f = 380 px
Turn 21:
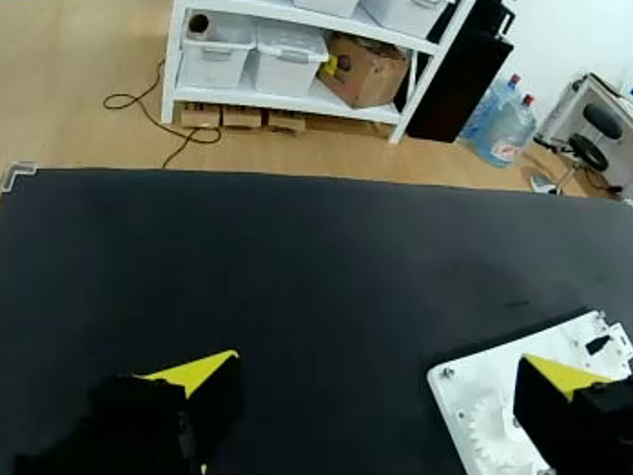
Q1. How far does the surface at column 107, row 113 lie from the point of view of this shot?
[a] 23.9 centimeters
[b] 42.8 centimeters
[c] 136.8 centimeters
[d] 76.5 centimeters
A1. [c] 136.8 centimeters

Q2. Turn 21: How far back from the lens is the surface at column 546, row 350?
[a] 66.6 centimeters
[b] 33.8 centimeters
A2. [b] 33.8 centimeters

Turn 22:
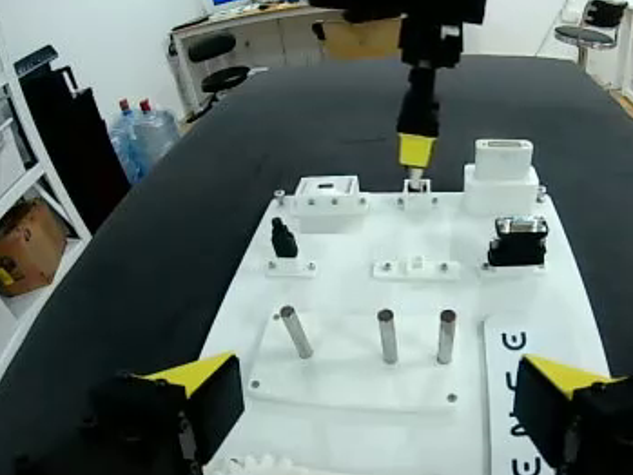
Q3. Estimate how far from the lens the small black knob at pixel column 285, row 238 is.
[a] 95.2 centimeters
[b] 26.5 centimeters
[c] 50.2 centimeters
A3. [b] 26.5 centimeters

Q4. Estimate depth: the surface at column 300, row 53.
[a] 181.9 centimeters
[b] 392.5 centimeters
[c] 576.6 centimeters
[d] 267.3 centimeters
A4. [d] 267.3 centimeters

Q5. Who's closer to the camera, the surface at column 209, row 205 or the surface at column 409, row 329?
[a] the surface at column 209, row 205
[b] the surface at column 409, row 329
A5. [b] the surface at column 409, row 329

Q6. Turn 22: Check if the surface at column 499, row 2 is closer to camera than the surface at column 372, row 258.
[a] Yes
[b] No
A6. [b] No

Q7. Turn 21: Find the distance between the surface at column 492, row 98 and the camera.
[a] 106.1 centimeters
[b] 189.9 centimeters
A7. [b] 189.9 centimeters

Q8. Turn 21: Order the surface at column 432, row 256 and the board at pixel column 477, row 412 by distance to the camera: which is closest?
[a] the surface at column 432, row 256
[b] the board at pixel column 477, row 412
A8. [b] the board at pixel column 477, row 412

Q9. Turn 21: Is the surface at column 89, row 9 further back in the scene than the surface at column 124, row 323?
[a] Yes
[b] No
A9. [a] Yes

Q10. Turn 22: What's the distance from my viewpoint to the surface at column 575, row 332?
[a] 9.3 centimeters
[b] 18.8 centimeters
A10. [b] 18.8 centimeters

